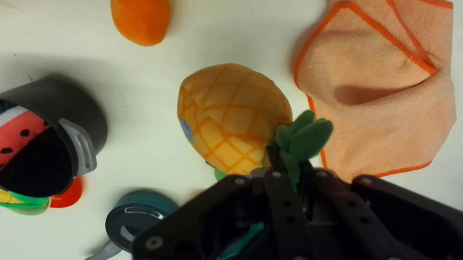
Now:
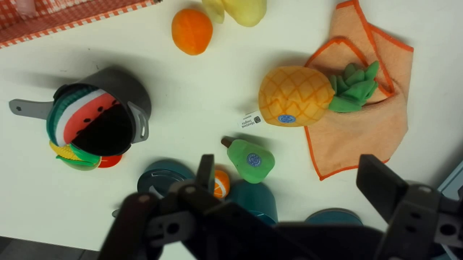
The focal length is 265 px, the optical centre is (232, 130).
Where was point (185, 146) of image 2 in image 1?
[161, 170]
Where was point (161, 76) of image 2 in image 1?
[115, 82]
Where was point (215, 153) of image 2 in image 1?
[199, 176]
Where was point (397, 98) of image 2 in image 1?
[441, 75]
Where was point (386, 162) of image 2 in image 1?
[426, 167]
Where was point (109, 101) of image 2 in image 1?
[38, 121]
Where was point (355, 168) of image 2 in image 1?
[384, 178]
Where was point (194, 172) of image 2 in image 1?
[177, 202]
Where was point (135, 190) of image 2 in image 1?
[104, 233]
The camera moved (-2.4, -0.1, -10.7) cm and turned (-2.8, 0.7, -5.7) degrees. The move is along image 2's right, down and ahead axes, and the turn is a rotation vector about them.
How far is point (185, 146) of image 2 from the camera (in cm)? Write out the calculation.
Match in image 1: (161, 170)
Lens distortion: small
With the camera's turn undone = (161, 170) rotated by (2.8, -0.7, 5.7) degrees = (155, 150)
Parallax in x = 155 − 185 = -30 px
Pixels from centre = 155 − 232 = -77 px
Depth = (focal length × move right − pixels from centre × move ahead) / parallax = (265 × (-2.4) − (-77) × (-10.7)) / (-30) = (-636 − 823.9) / (-30) = -1459.9 / (-30) = 48.7 cm
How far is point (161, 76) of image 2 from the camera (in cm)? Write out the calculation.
Match in image 1: (115, 82)
Lens distortion: small
With the camera's turn undone = (115, 82) rotated by (2.8, -0.7, 5.7) degrees = (116, 56)
Parallax in x = 116 − 161 = -45 px
Pixels from centre = 116 − 232 = -116 px
Depth = (focal length × move right − pixels from centre × move ahead) / parallax = (265 × (-2.4) − (-116) × (-10.7)) / (-45) = (-636 − 1241.2) / (-45) = -1877.2 / (-45) = 41.7 cm
